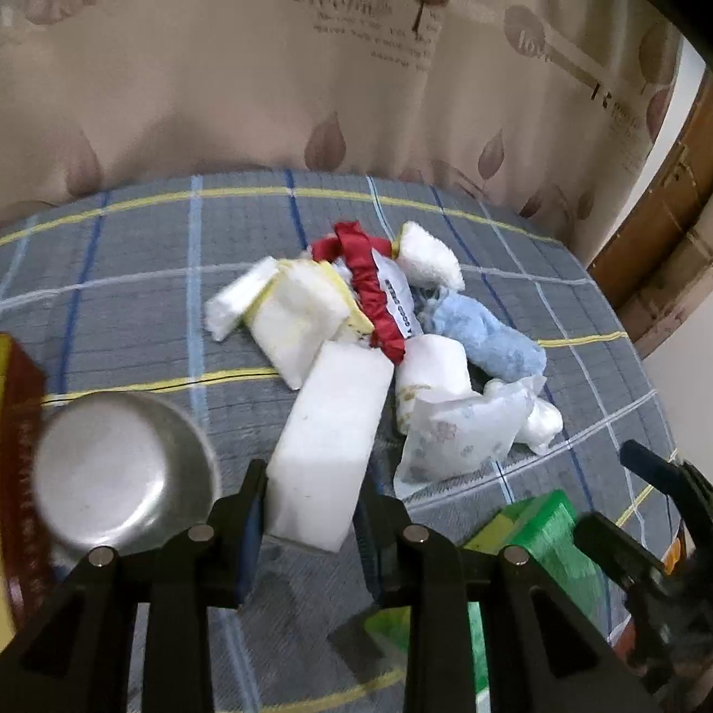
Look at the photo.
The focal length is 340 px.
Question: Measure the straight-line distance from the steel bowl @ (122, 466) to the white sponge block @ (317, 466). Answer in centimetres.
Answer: around 11.1 centimetres

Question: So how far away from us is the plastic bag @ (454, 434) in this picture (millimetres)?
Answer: around 165 millimetres

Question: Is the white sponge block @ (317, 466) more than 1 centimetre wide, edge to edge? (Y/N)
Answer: Y

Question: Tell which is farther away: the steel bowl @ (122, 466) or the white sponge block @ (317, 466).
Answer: the steel bowl

